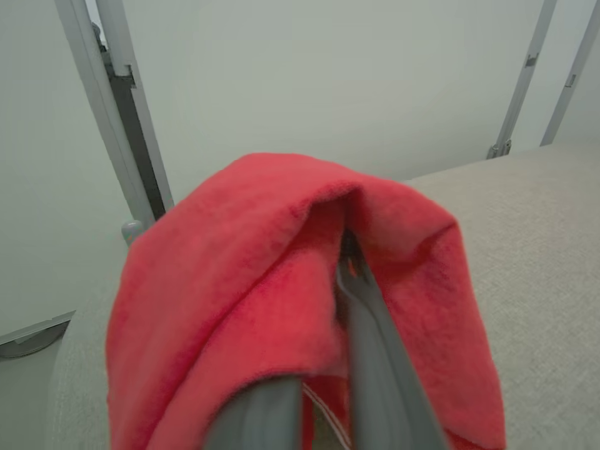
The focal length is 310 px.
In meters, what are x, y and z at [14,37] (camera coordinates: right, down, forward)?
(-0.359, -0.235, 0.387)

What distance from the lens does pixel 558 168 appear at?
1.475 feet

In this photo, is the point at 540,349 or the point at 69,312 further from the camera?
the point at 69,312

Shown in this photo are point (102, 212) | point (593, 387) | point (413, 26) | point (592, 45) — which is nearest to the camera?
point (593, 387)

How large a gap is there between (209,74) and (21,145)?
28.6 cm

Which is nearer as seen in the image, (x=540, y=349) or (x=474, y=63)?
(x=540, y=349)

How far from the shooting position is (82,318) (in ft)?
0.964

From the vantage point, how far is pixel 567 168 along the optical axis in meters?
0.453

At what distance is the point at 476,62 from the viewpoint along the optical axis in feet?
2.408

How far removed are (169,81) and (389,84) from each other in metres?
0.451

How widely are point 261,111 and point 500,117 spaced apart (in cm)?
80.0

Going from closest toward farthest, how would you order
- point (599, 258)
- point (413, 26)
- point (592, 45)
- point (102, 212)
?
point (599, 258)
point (102, 212)
point (413, 26)
point (592, 45)

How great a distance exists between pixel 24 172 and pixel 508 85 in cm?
114.7

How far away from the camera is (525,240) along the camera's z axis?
0.987 ft

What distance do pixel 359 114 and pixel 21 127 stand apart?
58.1cm

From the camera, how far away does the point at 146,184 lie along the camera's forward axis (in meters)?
0.567

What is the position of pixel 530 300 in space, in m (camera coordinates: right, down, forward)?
(0.196, 0.065, 0.238)

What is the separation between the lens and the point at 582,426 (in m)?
0.162

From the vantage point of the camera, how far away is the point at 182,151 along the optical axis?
0.558 meters

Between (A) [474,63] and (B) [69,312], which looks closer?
(B) [69,312]

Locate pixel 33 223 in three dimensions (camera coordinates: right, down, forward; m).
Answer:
(-0.424, -0.002, 0.508)

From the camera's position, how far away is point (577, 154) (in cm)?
50.6

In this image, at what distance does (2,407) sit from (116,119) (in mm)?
547
